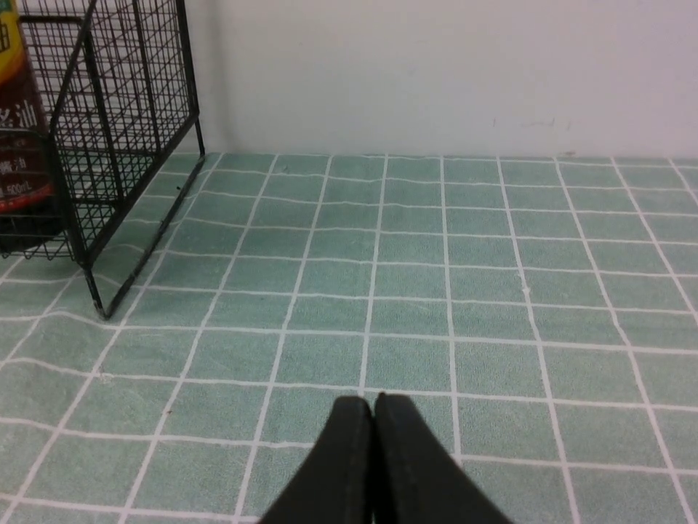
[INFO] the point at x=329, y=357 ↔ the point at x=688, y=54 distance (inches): 15.0
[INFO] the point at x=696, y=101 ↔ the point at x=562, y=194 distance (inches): 5.5
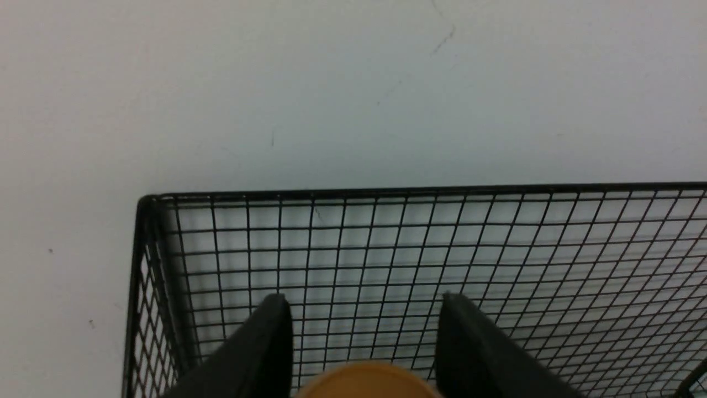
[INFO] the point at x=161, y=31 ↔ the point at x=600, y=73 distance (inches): 8.5
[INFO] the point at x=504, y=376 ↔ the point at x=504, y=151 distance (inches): 8.5
